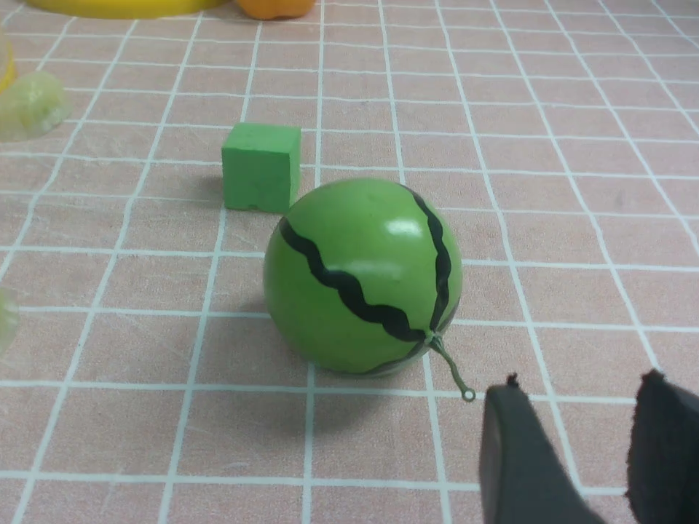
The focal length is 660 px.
<question>What's the 3D distance point (x=692, y=359) to point (x=445, y=204)?</question>
<answer>14.1cm</answer>
<question>What is the distance between the camera and point (x=538, y=373)?</question>
<answer>28.3cm</answer>
<question>I'd like to know the distance between point (x=429, y=405) and point (x=84, y=357).</question>
<answer>14.5cm</answer>
<question>Please tell me the depth of point (x=445, y=204) as seen from the camera.</question>
<answer>36.6cm</answer>
<question>From the camera's point of view, which is nearer: point (x=84, y=357) or point (x=668, y=219)?</question>
<answer>Point (x=84, y=357)</answer>
<question>closest to cam between point (x=637, y=35) and point (x=429, y=405)?</question>
<answer>Point (x=429, y=405)</answer>
